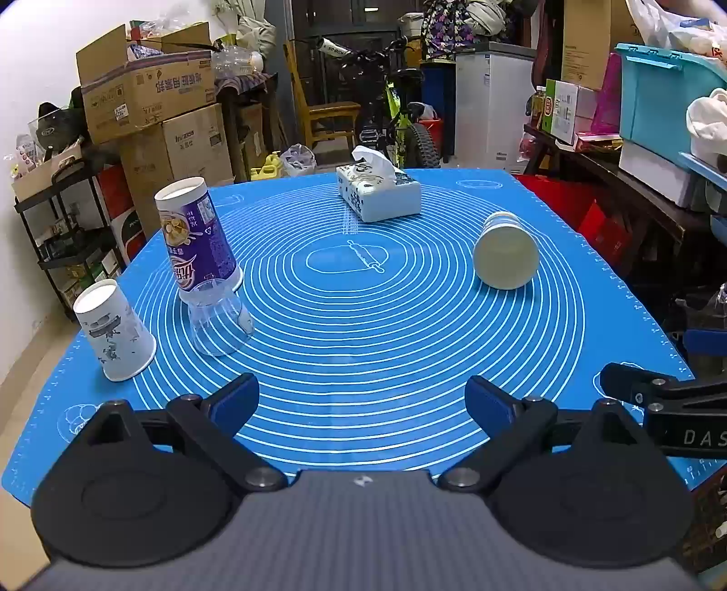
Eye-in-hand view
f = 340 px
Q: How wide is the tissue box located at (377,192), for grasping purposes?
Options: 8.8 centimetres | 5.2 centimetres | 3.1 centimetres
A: 8.8 centimetres
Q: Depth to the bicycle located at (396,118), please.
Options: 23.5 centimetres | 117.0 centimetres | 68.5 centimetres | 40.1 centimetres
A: 117.0 centimetres
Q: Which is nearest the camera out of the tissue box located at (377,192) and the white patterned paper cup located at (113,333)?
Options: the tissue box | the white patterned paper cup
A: the white patterned paper cup
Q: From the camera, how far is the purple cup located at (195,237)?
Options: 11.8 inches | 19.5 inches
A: 11.8 inches
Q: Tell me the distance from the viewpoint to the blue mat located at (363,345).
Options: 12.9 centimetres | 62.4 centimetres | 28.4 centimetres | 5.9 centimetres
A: 28.4 centimetres
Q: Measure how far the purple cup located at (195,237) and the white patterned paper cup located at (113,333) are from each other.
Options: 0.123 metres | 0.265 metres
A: 0.123 metres
